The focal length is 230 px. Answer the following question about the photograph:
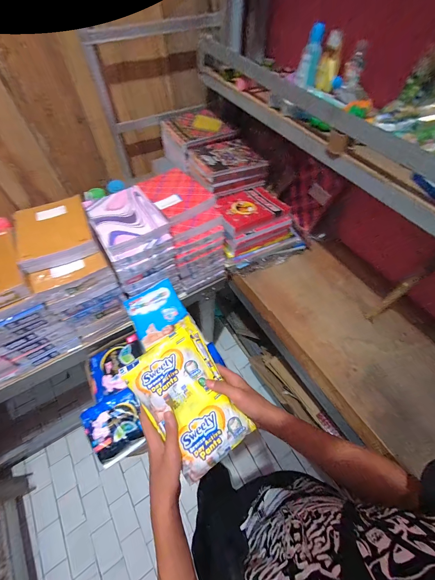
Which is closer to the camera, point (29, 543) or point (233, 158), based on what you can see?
point (233, 158)

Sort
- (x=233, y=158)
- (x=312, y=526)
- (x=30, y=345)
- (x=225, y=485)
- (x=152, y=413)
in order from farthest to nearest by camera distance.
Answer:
(x=225, y=485), (x=233, y=158), (x=30, y=345), (x=152, y=413), (x=312, y=526)

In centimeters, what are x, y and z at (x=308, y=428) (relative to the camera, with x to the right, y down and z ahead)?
(15.3, 23.3, 39.5)

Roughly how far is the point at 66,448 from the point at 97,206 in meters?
1.265

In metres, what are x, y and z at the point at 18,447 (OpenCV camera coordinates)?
(-0.947, 0.748, 1.118)

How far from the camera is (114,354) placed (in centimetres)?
69.6

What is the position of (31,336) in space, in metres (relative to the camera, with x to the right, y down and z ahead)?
(-0.470, 0.116, 0.592)

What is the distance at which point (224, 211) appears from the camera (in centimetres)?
82.1

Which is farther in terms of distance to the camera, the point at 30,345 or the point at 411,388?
the point at 411,388

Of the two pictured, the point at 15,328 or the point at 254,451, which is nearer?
the point at 15,328

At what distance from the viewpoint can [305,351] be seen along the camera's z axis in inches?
27.55

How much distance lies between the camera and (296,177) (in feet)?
3.015

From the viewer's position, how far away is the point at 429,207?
45.4cm

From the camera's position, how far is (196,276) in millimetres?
785

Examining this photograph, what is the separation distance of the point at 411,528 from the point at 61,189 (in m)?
1.294

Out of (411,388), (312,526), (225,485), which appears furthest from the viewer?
(225,485)

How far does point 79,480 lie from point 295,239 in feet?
4.931

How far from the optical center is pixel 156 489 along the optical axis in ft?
1.144

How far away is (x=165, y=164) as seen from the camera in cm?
99.1

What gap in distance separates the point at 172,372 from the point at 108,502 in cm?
117.7

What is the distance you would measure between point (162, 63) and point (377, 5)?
698 mm

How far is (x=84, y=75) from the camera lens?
0.770 m

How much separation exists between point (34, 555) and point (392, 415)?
149.3cm
